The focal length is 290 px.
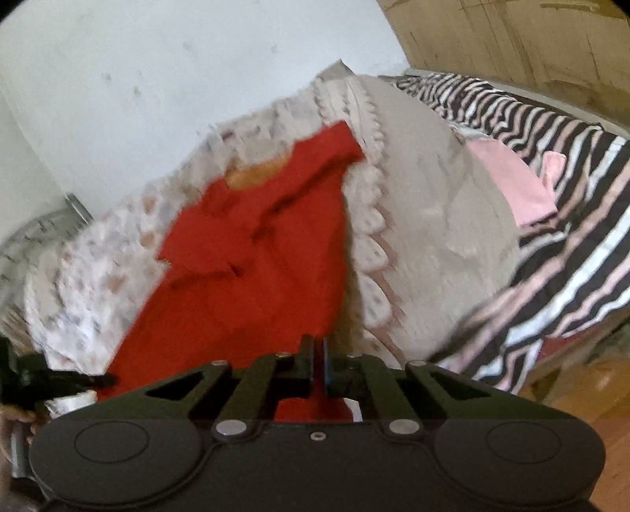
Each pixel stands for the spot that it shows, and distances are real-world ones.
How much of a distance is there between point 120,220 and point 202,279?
0.696m

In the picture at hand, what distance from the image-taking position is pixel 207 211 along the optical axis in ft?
1.791

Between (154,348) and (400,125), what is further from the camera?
(400,125)

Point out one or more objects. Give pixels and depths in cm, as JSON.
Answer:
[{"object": "pink garment", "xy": [512, 185], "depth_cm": 25.9}]

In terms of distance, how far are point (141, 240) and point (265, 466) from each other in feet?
2.692

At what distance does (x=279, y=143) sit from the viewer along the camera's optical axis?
0.648 metres

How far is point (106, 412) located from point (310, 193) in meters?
0.373

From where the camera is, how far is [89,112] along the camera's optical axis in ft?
3.976

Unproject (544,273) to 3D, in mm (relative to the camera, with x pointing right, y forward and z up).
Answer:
(199, 203, -2)

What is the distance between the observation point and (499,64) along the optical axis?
579mm

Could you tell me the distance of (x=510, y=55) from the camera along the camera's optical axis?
50.7 centimetres

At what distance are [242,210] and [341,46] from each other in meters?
1.314

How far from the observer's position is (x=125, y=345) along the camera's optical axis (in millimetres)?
375

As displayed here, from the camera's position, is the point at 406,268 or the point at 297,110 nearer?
the point at 406,268

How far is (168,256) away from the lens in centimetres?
49.3

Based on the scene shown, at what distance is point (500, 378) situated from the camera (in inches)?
8.20

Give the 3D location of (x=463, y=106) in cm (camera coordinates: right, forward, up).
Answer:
(29.3, 47.6, 33.5)

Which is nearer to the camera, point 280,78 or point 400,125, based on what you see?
point 400,125
